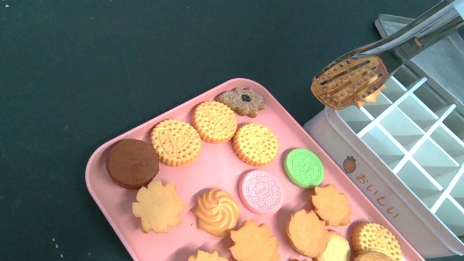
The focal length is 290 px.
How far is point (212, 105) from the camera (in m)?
0.30
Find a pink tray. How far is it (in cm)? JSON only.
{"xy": [161, 251], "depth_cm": 22.9}
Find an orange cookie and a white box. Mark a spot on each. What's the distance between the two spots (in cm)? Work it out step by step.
Orange cookie: at (306, 231), depth ≈ 25.5 cm
White box: at (405, 136), depth ≈ 31.6 cm
Offset across the image ≈ 16.0 cm
Depth offset = 31.6 - 25.5 = 6.1 cm
Straight-line distance = √(offset across the image² + depth offset²) = √(16.0² + 6.1²) = 17.1 cm
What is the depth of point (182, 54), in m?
0.34
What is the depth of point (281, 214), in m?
0.27
